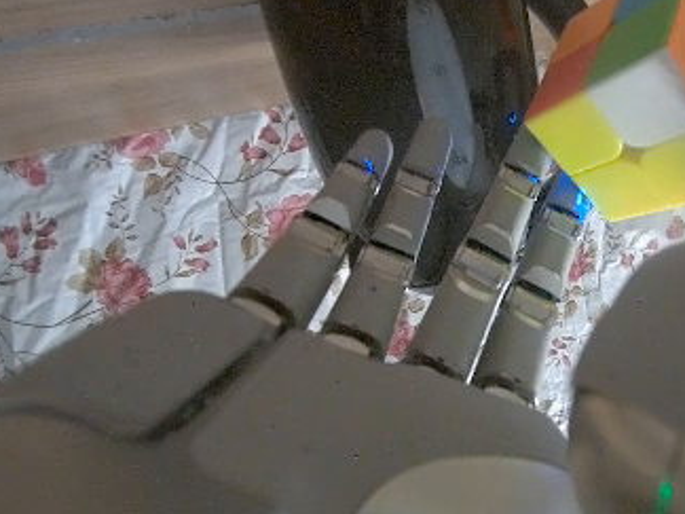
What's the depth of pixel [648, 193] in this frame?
11.8 centimeters
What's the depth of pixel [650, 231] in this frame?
61.9 centimeters
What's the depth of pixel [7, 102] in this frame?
43.0 centimeters
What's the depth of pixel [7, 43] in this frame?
34.2 centimeters
